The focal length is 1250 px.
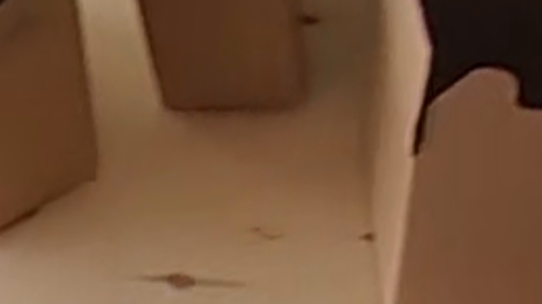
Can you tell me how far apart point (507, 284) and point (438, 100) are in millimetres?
132

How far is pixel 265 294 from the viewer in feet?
2.447

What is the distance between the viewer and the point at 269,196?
0.795 metres

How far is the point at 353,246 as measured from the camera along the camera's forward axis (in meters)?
0.772

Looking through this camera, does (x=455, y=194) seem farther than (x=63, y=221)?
No

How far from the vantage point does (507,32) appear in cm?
77.1

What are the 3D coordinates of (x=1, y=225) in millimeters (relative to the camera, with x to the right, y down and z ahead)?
(-166, 46, 766)

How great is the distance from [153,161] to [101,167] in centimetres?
3.3

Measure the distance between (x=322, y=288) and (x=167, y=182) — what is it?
119 mm

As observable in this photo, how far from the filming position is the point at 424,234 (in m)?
0.651

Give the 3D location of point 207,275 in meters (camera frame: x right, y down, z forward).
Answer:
(-0.038, 0.074, 0.756)

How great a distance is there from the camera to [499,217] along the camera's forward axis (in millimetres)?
648

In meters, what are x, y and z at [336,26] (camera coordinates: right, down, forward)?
(0.050, -0.095, 0.945)

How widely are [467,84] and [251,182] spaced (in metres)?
0.246

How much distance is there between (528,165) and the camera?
630 mm

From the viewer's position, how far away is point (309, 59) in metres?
0.951

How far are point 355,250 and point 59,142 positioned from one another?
0.191 meters

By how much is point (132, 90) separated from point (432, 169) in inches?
21.41

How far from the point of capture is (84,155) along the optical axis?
2.529ft

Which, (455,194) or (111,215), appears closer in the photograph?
(455,194)
